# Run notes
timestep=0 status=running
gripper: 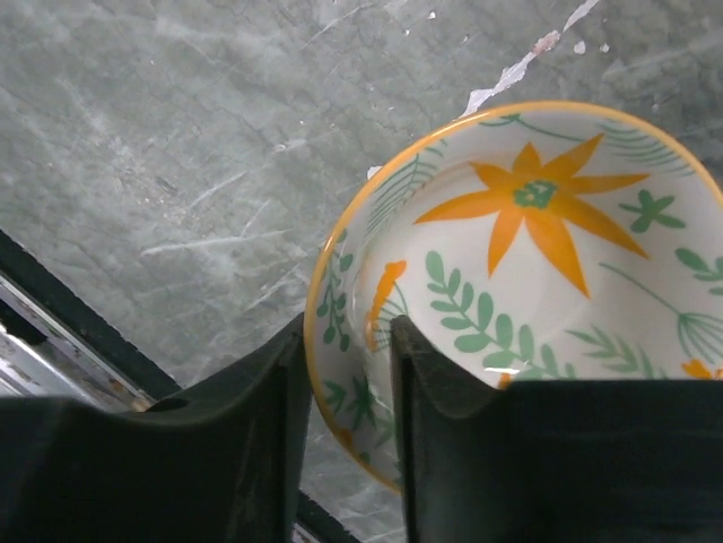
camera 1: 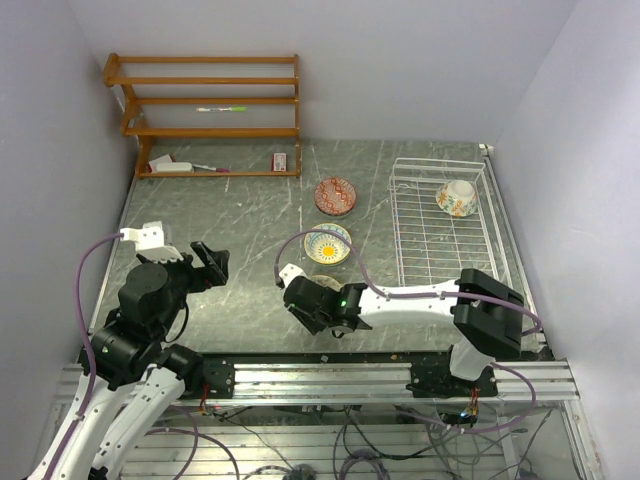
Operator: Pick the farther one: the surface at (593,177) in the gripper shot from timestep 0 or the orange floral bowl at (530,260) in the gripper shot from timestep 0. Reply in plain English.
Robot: The orange floral bowl at (530,260) in the gripper shot from timestep 0 is further away.
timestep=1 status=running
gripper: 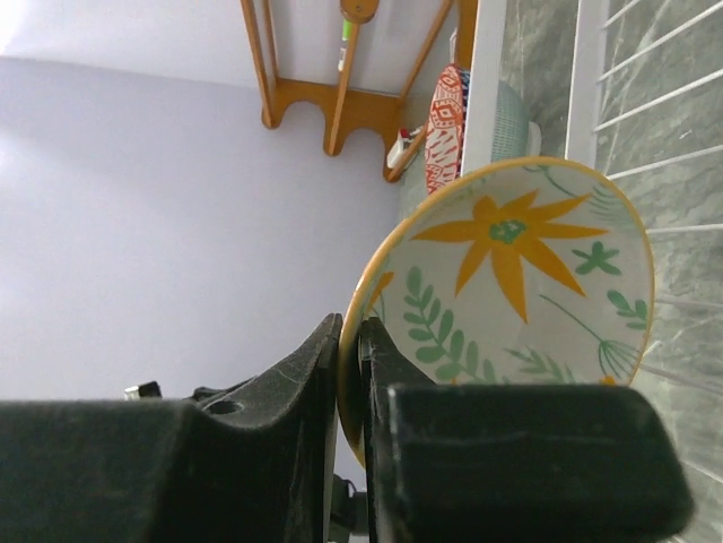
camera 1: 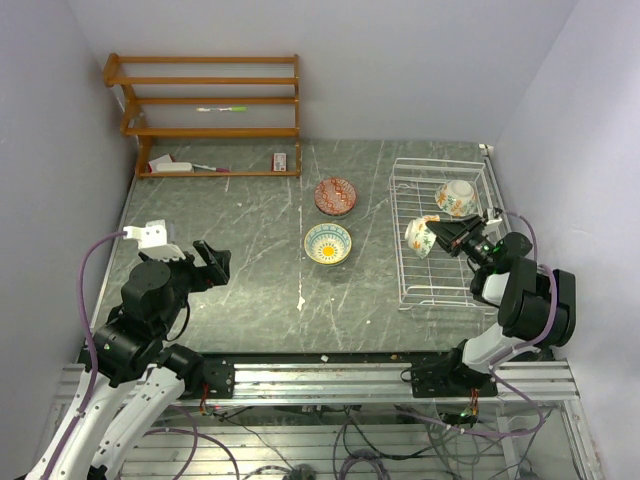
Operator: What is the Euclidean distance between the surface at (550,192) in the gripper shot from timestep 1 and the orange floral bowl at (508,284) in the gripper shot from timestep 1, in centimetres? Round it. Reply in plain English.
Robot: Somewhere around 4 centimeters.
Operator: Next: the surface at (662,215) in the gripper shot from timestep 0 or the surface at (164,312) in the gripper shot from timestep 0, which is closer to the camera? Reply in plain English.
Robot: The surface at (662,215) in the gripper shot from timestep 0 sits closer.
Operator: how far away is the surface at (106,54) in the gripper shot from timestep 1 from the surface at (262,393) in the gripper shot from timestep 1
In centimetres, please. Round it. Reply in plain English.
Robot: It's about 102 centimeters.
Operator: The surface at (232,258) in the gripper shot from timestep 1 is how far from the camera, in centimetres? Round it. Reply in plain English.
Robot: About 95 centimeters from the camera.
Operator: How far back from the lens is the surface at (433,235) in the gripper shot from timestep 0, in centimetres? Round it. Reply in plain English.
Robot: I'd estimate 15 centimeters.
